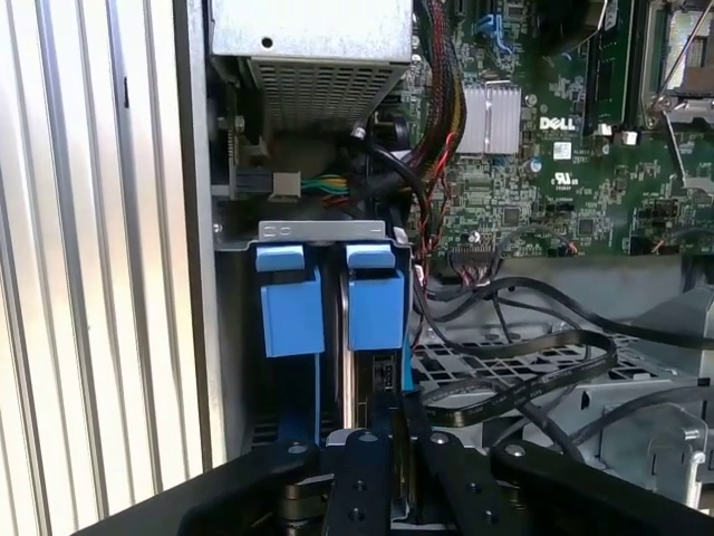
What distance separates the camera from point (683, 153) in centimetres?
31.9

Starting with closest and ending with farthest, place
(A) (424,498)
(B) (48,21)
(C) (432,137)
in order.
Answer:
(A) (424,498) < (C) (432,137) < (B) (48,21)

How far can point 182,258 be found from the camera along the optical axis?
29.4 centimetres

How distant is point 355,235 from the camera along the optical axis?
6.11 inches

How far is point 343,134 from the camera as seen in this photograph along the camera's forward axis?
0.905 feet

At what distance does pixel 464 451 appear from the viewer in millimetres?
101

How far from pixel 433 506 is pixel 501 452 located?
1.9cm

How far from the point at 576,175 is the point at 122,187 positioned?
12.08 inches

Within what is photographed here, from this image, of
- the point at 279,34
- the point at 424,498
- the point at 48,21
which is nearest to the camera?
the point at 424,498

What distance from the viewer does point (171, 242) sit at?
0.958 ft

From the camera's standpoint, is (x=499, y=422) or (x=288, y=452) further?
(x=499, y=422)

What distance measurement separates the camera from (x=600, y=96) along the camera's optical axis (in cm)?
28.9

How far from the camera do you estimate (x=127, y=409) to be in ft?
0.991

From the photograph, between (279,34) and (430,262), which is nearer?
(279,34)

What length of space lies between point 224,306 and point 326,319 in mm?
38

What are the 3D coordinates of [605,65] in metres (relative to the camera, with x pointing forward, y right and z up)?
(0.284, 0.162, 0.136)

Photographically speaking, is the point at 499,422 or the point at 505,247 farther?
the point at 505,247

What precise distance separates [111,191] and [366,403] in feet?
0.722

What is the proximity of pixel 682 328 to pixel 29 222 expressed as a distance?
40.6 cm

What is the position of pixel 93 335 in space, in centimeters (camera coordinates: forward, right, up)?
(29.1, -17.5, -4.1)

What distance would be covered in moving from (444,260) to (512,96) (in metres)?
0.116

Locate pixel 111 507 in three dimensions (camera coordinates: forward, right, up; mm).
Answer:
(311, -174, -166)

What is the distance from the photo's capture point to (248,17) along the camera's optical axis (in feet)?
0.430
